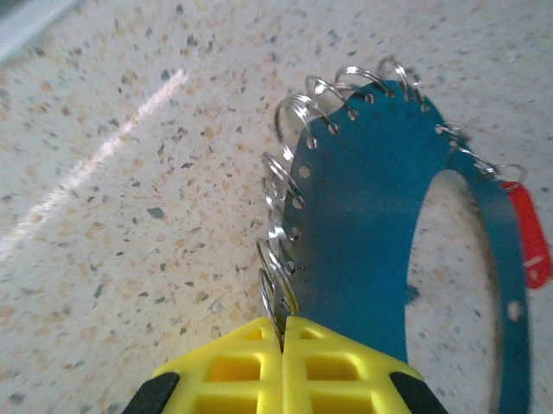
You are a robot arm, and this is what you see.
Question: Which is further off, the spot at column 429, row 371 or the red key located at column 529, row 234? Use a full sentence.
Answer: Between the spot at column 429, row 371 and the red key located at column 529, row 234, the more distant from the lens is the red key located at column 529, row 234.

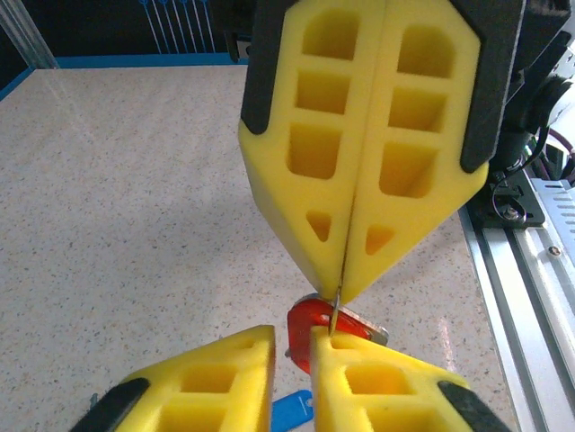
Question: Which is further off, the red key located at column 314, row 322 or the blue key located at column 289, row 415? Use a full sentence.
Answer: Between the red key located at column 314, row 322 and the blue key located at column 289, row 415, the more distant from the lens is the blue key.

